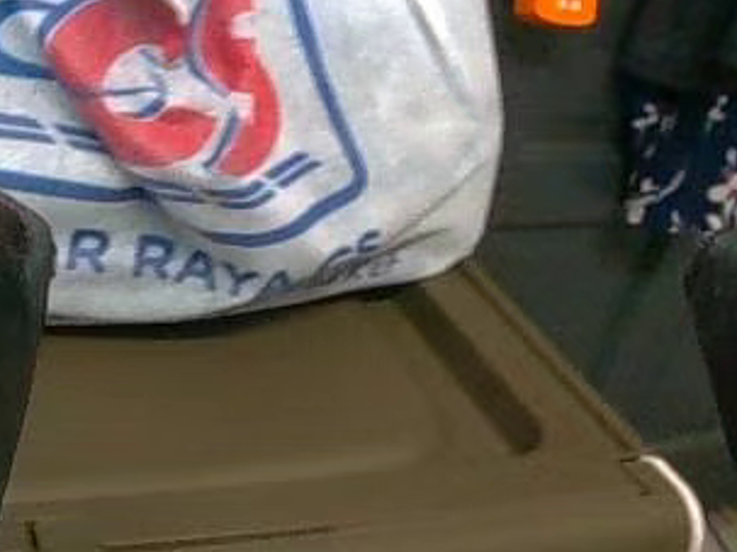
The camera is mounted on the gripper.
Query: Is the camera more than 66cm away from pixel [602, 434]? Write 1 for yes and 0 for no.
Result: 0
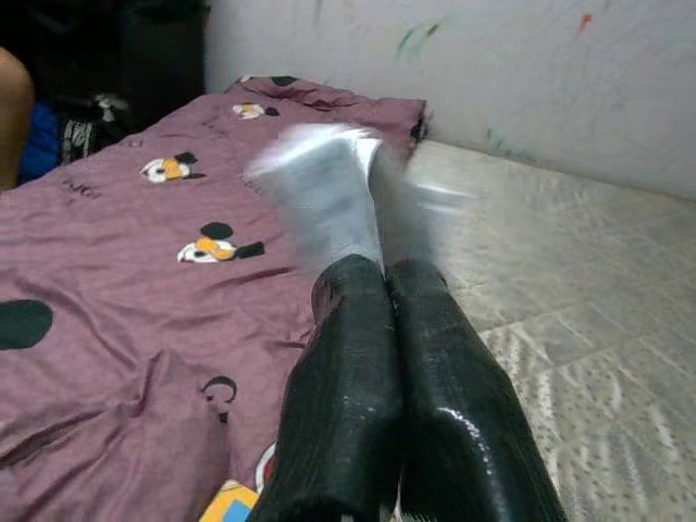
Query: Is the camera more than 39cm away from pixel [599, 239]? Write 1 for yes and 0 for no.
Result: 1
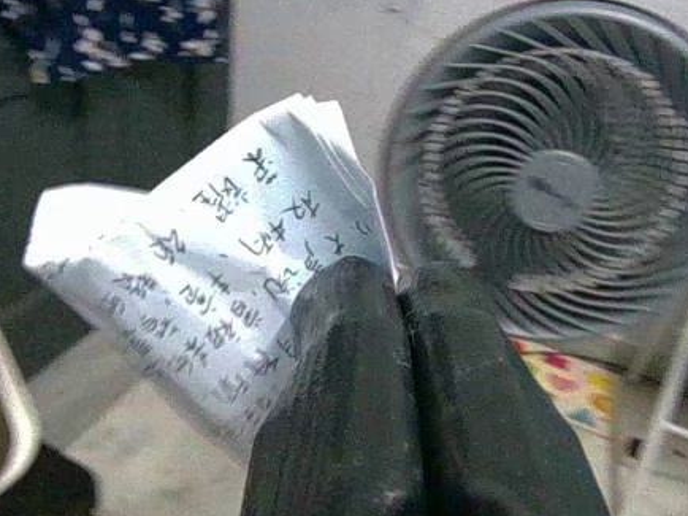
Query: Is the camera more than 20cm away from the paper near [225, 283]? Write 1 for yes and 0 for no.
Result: 0
